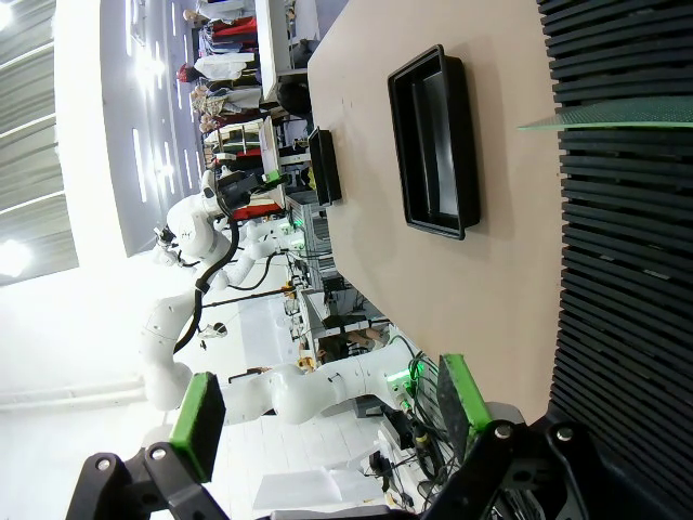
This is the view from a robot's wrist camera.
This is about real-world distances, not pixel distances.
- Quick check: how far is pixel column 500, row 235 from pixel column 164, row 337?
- around 84.6 centimetres
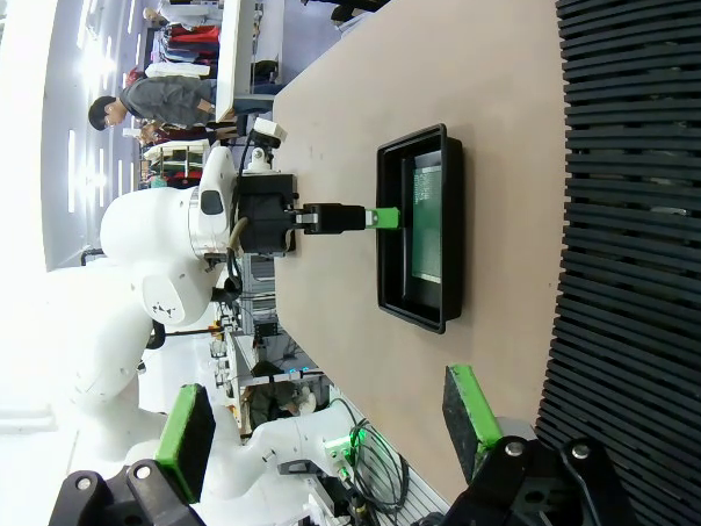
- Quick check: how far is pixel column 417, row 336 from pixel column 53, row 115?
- around 486.9 centimetres
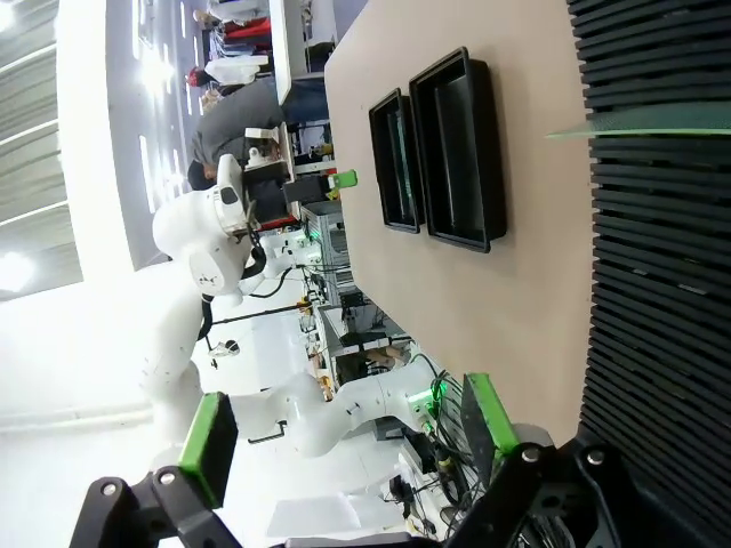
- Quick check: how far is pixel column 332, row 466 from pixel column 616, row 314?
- around 368.3 centimetres
